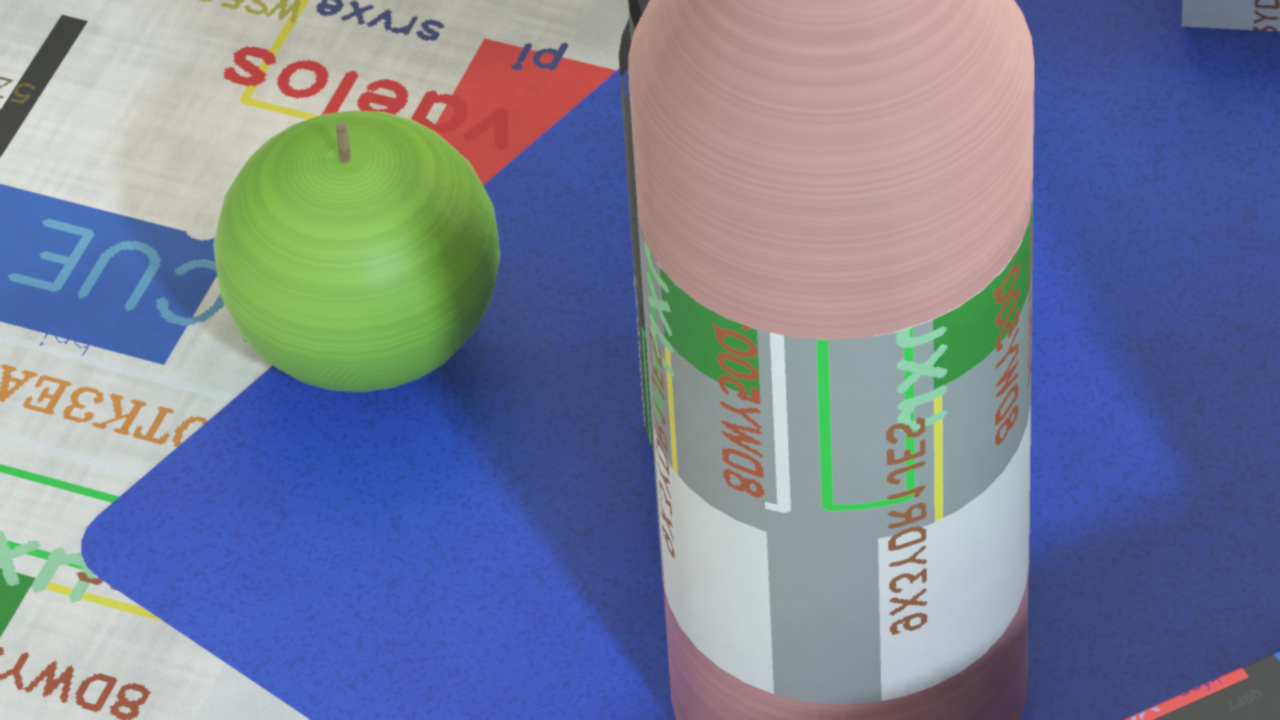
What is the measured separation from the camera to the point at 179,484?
1.178 meters

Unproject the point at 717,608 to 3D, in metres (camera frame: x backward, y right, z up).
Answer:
(-1.070, 0.016, -0.050)

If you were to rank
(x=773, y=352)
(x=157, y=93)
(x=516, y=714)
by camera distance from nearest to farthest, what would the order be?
(x=773, y=352) → (x=516, y=714) → (x=157, y=93)

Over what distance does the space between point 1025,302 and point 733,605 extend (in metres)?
0.091

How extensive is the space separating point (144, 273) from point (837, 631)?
0.236m

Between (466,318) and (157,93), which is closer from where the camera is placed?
(466,318)

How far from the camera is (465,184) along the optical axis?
1.169 metres

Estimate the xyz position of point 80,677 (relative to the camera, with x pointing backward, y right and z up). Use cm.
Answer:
(-114.3, -12.0, -6.8)

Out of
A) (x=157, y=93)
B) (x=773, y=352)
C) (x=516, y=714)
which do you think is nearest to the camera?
(x=773, y=352)

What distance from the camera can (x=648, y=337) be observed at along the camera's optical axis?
1.040m

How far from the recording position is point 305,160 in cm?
116.3

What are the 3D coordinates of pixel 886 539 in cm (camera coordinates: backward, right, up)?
(-104.0, 4.8, -3.5)

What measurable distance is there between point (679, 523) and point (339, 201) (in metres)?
0.134

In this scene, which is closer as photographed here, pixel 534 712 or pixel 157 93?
pixel 534 712

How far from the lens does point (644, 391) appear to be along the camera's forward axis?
3.815 ft

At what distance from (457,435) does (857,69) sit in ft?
0.819

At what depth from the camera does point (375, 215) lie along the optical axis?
1154 mm

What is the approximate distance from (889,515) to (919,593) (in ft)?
0.089

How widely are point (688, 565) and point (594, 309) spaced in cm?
14.8

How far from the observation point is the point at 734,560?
1054 millimetres

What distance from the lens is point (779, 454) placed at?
1023mm

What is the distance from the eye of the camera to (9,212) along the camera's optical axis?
4.060 feet
